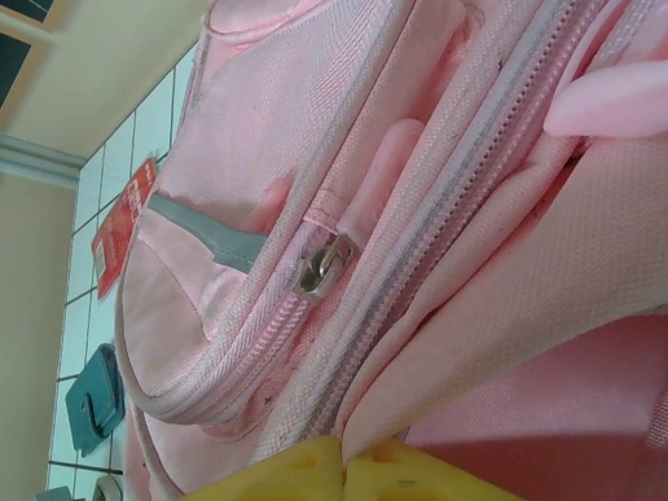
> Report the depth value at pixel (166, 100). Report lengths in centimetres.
53.6 cm
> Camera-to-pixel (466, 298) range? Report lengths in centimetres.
9.5 cm
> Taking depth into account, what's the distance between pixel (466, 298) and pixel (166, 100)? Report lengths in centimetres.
51.2 cm
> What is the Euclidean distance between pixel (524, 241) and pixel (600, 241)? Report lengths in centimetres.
1.3 cm
